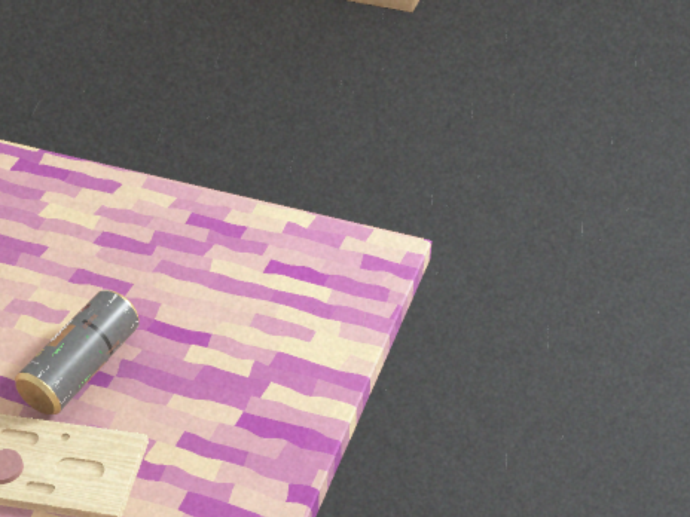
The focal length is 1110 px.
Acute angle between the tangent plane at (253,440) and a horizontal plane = 0 degrees
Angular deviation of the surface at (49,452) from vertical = 90 degrees
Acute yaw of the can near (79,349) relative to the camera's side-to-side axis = 61 degrees
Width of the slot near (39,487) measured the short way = 0.4 in
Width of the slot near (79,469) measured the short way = 0.9 in
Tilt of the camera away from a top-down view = 47 degrees
